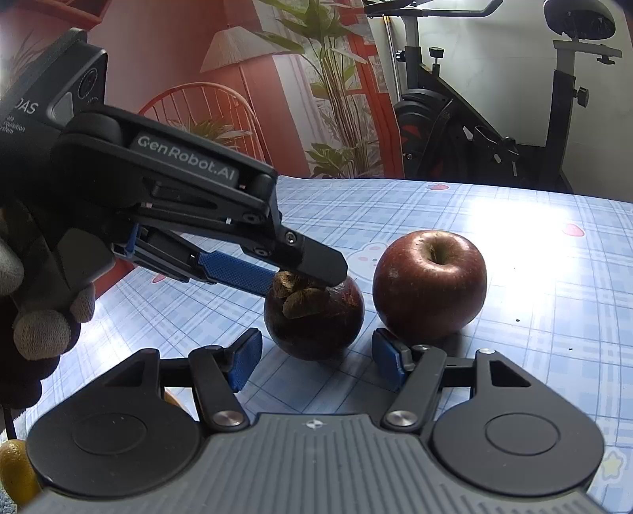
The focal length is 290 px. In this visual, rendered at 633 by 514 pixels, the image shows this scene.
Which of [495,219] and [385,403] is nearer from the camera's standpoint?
[385,403]

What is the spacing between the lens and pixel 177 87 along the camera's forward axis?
0.661 meters

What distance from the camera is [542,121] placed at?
0.755m

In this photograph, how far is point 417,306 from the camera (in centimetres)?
13.5

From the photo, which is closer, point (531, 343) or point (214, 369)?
point (214, 369)

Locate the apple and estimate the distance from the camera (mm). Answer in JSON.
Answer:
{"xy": [429, 285], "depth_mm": 132}

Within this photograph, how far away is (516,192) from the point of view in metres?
0.274

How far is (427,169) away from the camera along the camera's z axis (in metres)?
1.069

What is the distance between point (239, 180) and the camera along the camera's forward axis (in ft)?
0.308

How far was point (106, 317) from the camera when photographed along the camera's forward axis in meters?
0.307

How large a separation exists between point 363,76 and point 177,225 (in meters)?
1.008

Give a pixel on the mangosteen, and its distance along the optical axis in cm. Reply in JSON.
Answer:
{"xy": [315, 320], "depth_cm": 14.6}

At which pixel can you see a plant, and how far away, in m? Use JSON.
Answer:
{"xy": [336, 99], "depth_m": 0.870}

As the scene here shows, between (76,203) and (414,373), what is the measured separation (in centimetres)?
14.1

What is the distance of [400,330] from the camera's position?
5.85 inches

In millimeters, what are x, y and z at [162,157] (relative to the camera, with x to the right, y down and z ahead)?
(-47, -32, 80)

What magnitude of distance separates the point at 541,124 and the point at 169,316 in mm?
1248

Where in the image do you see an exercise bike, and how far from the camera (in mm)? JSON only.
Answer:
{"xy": [475, 119], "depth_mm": 770}

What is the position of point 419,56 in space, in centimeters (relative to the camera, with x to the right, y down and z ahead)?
(38.5, -73.7, 82.6)

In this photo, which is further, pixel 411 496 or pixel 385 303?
pixel 385 303

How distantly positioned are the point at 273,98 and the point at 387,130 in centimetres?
43.4

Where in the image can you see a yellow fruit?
[14, 471]
